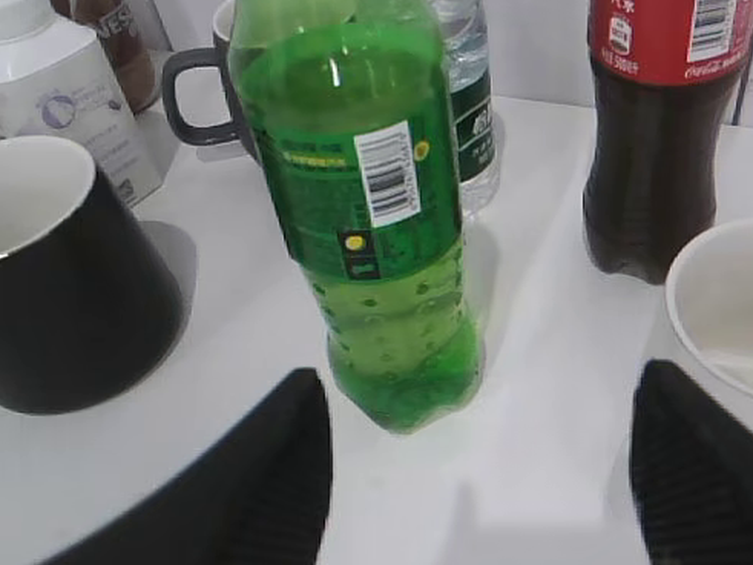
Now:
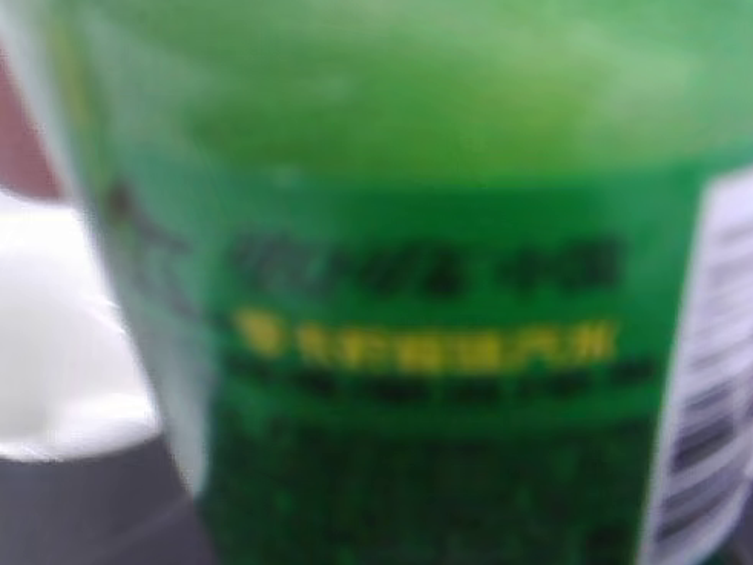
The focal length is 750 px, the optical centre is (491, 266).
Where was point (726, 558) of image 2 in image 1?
on the gripper
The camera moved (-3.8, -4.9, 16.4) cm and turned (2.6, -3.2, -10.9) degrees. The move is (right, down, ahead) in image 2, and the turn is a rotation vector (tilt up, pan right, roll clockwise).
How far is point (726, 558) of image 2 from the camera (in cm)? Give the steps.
In image 1: it moves with the camera, so can't triangulate
Estimated depth: about 7.0 cm
